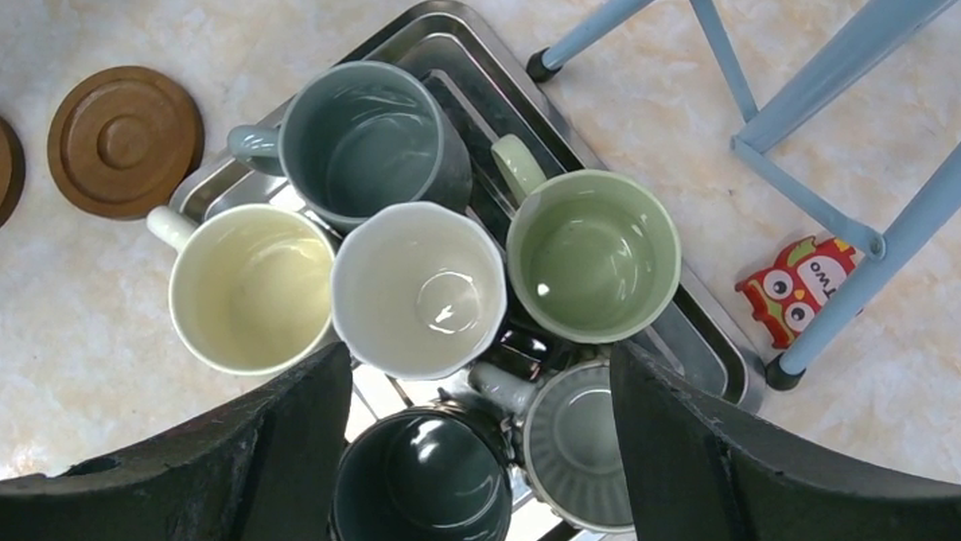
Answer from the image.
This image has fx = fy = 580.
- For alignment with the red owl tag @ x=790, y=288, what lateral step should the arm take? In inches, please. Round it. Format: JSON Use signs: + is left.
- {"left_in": -7}
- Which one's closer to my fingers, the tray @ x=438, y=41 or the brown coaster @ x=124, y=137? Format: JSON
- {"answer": "tray"}
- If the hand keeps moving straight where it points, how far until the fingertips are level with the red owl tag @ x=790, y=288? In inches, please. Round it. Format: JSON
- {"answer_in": 5}
